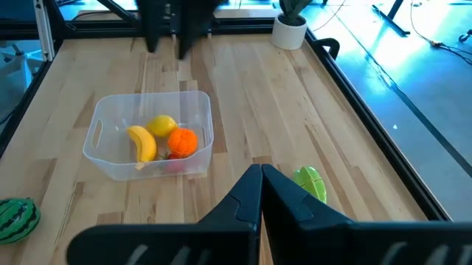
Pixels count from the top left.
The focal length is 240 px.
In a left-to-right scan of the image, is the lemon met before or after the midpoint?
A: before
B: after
A
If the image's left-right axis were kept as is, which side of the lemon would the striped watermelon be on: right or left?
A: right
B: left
B
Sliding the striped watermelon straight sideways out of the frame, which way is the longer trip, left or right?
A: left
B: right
B
